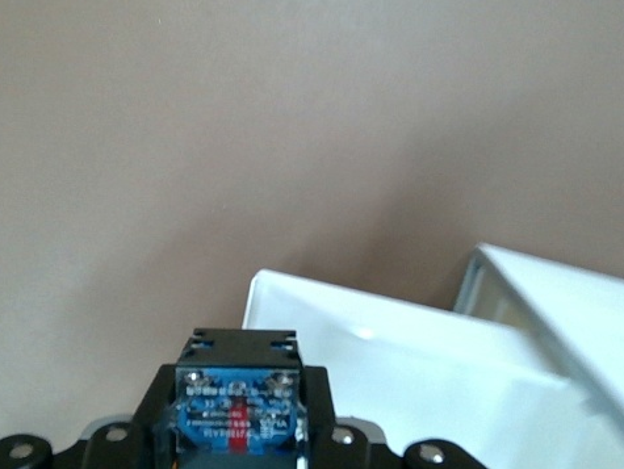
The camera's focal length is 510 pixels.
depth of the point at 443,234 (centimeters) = 45
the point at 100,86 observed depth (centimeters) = 43
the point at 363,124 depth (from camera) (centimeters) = 43
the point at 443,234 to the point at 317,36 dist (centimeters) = 20
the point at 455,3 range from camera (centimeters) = 40
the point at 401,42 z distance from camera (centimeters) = 41
